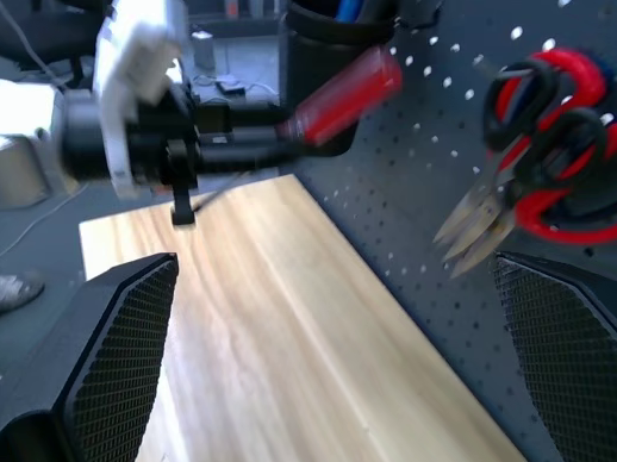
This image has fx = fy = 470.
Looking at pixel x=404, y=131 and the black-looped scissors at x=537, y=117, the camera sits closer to the black-looped scissors at x=537, y=117.
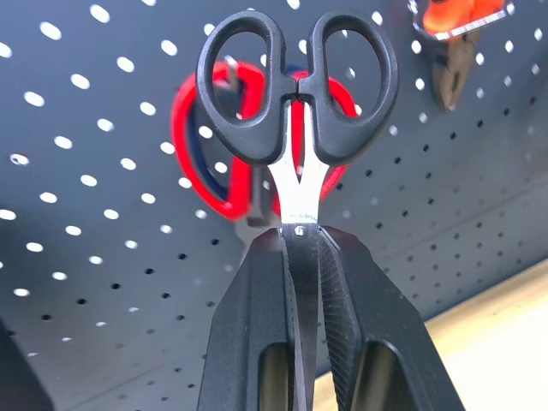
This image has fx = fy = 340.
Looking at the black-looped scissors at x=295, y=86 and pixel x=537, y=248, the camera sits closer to the black-looped scissors at x=295, y=86.
